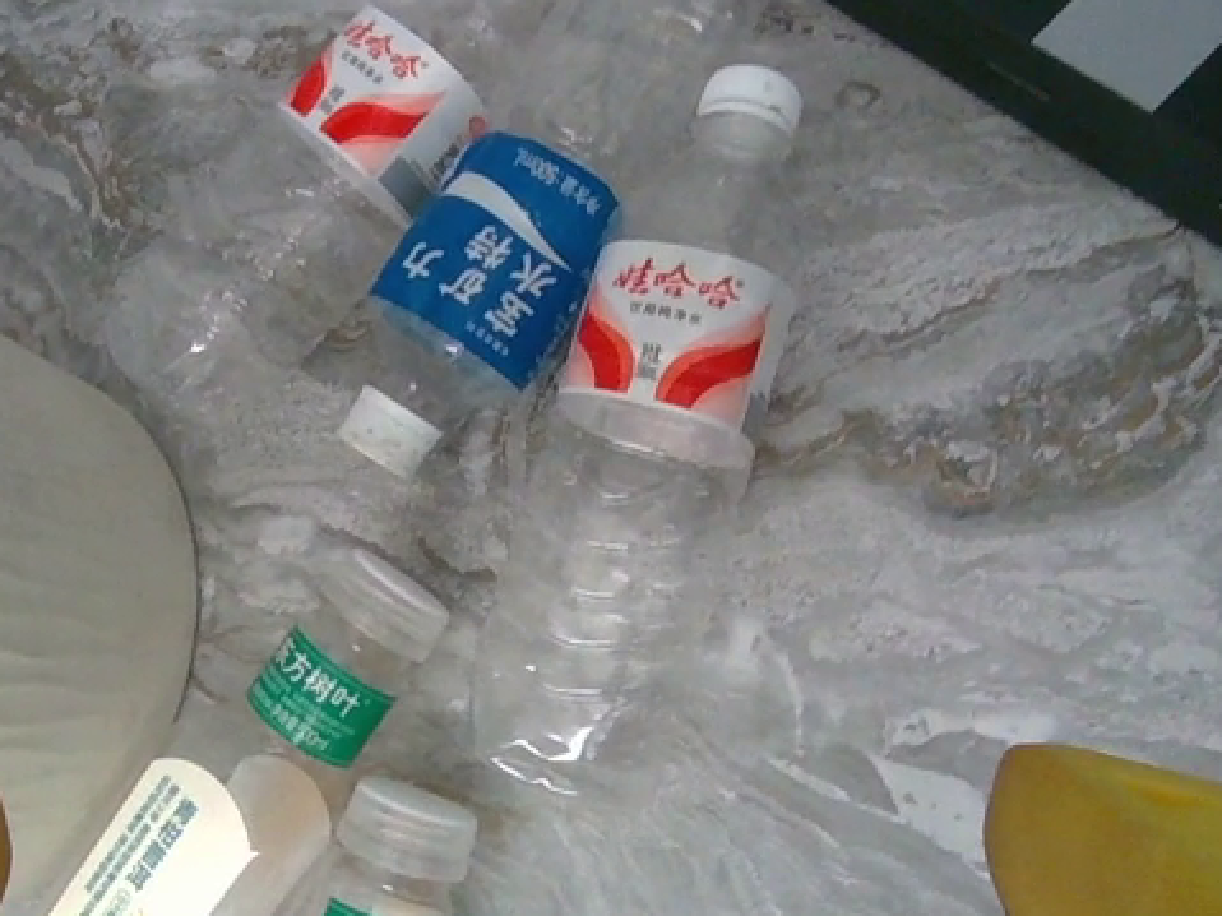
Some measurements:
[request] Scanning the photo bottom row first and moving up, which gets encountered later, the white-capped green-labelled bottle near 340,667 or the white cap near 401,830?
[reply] the white-capped green-labelled bottle
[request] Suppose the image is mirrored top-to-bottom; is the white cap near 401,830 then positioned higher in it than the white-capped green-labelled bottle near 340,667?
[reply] yes
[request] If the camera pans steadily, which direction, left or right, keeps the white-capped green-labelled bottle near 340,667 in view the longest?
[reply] left
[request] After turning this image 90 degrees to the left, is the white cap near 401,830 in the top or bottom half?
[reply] bottom
